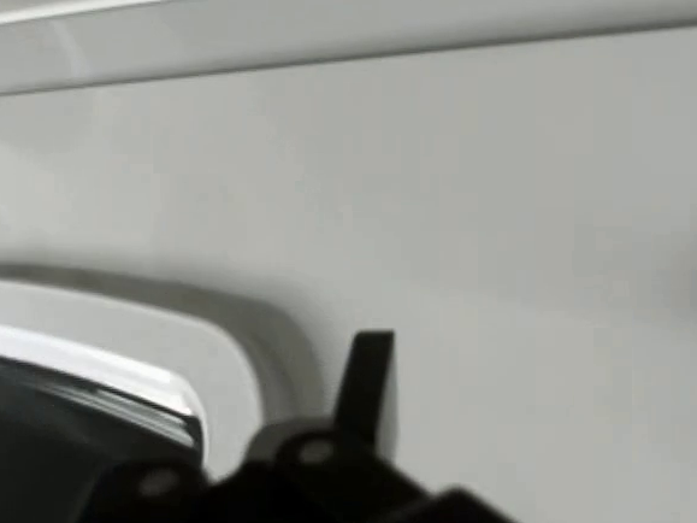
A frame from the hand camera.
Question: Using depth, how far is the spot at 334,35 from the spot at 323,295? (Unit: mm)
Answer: About 149 millimetres

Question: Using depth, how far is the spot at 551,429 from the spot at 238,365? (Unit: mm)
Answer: About 94 millimetres

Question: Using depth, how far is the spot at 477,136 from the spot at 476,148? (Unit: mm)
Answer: About 5 millimetres

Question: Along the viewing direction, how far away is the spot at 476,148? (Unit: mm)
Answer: About 274 millimetres

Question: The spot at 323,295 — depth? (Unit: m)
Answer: About 0.275 metres

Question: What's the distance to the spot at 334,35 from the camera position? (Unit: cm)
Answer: About 37.9 centimetres

